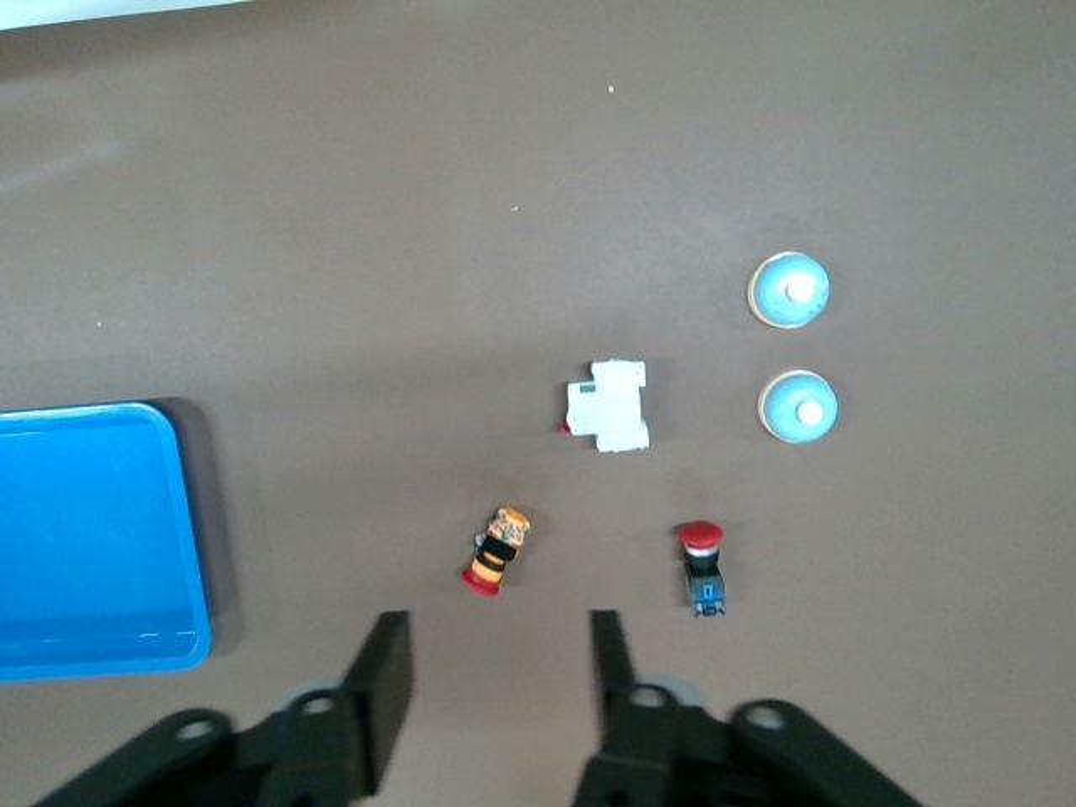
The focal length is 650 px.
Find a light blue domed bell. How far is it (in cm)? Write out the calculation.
Position in the image: (791, 284)
Endpoints: (760, 319), (817, 262)
Apparent span = √((817 − 760)² + (319 − 262)²) = 81 px
True span ≈ 6.3 cm
Depth = focal length × true span / apparent span = 650 × 6.3 / 81 = 50.6 cm
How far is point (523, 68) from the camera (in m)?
0.548
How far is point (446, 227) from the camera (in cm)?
57.3
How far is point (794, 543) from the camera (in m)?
0.600
